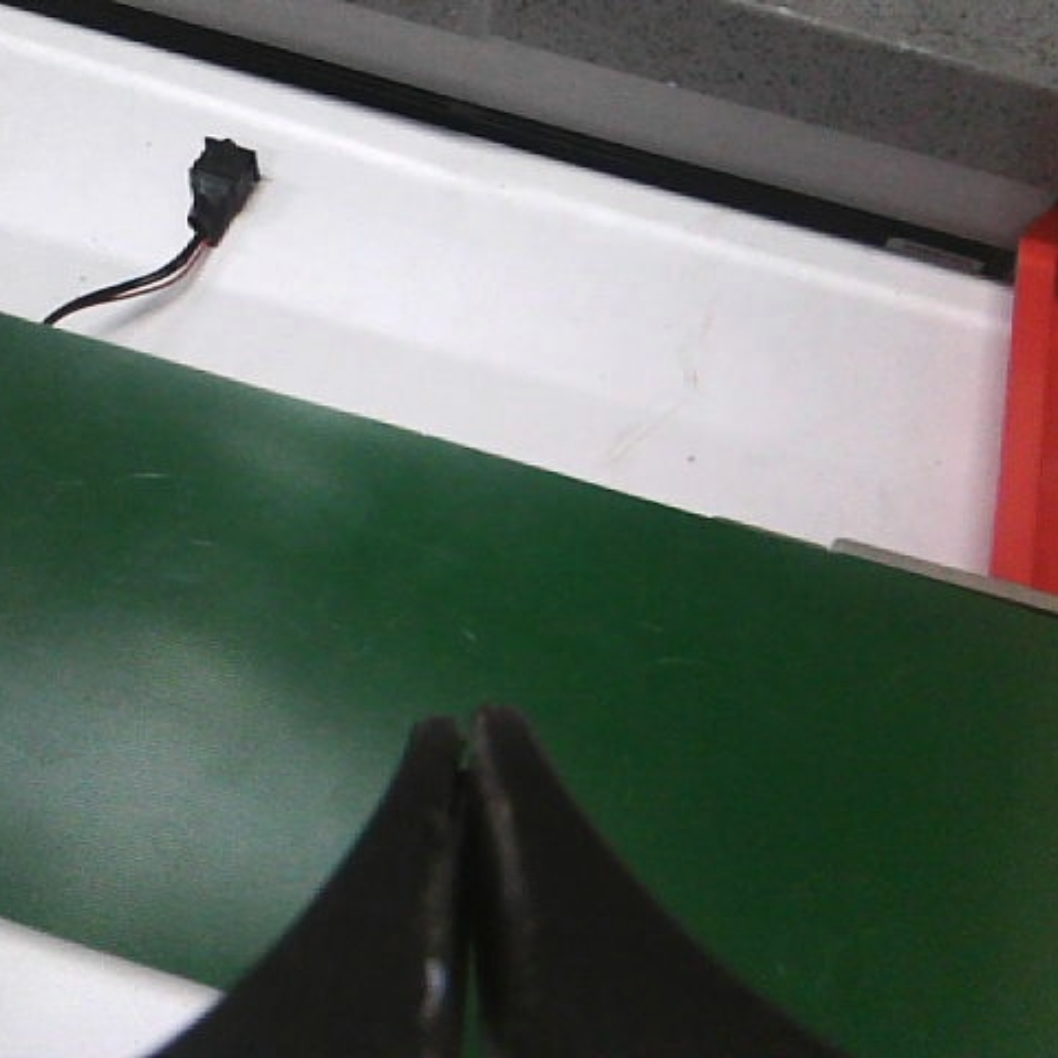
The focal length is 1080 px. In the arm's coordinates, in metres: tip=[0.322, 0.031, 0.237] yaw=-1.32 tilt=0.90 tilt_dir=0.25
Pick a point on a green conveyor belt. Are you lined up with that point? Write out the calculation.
Green conveyor belt: pixel (120, 616)
Where the gripper would land, going straight down: (484, 985)
Gap right in the picture ~ -0.090 m
Gap up in the picture ~ 0.087 m
Picture right, in the arm's axes = (cos(yaw), sin(yaw)) = (cos(-1.32), sin(-1.32)) = (0.248, -0.969)
Picture up, in the arm's axes = (-sin(yaw), cos(yaw)) = (0.969, 0.248)
Move = gap right * picture right + gap up * picture up = -0.090 * (0.248, -0.969) + 0.087 * (0.969, 0.248) = (0.062, 0.109) m
Goal = tip + move = (0.322, 0.031) + (0.062, 0.109) = (0.384, 0.140) m
Distance to move = sqrt(0.062**2 + 0.109**2) = 0.125 m
Lined up (within 0.02 m)? 0.125 >= 0.02, so no
